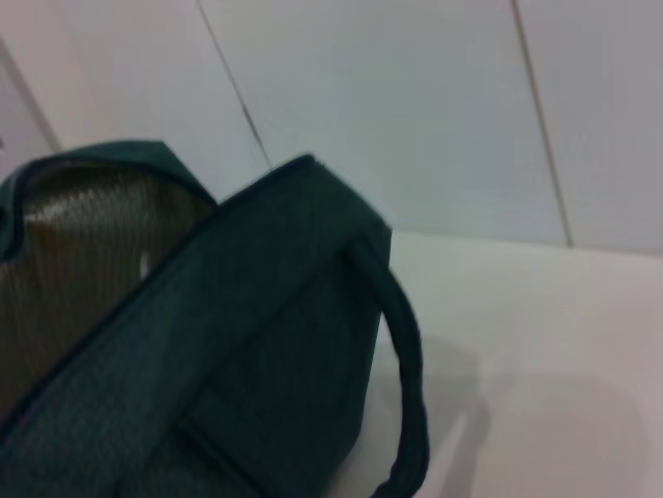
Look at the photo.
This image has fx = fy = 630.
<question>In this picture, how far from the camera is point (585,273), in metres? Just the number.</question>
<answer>0.463</answer>
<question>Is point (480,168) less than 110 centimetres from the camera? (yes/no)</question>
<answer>Yes.</answer>
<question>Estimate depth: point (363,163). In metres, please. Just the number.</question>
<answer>0.595</answer>
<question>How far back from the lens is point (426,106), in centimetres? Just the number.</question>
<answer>50.6</answer>
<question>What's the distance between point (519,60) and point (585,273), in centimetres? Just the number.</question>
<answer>16.0</answer>
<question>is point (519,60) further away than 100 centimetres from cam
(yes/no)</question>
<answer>No.</answer>
